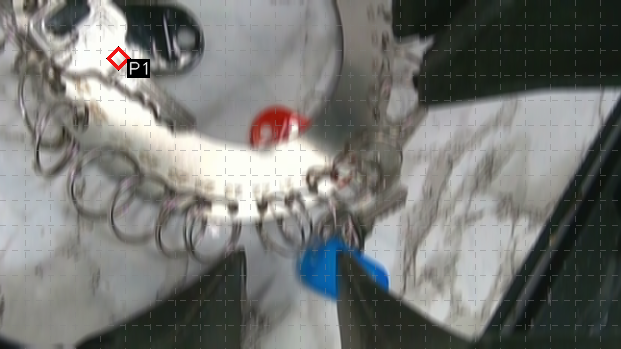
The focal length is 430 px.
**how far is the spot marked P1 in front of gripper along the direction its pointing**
0.041 m.

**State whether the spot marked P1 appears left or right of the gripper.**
The spot marked P1? left.

